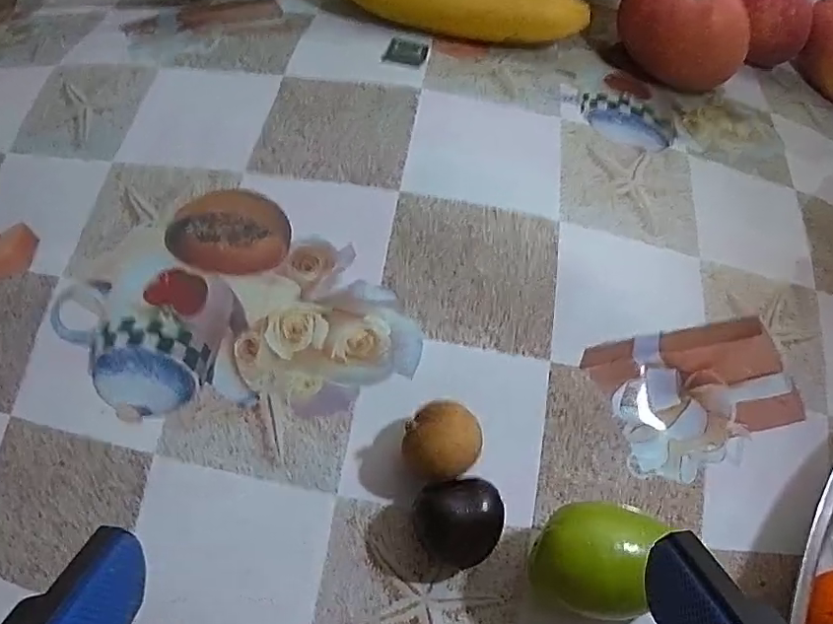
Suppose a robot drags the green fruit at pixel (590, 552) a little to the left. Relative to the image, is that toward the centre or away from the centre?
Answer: toward the centre
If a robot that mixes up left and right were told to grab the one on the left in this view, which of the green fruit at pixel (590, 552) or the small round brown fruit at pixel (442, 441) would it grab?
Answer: the green fruit
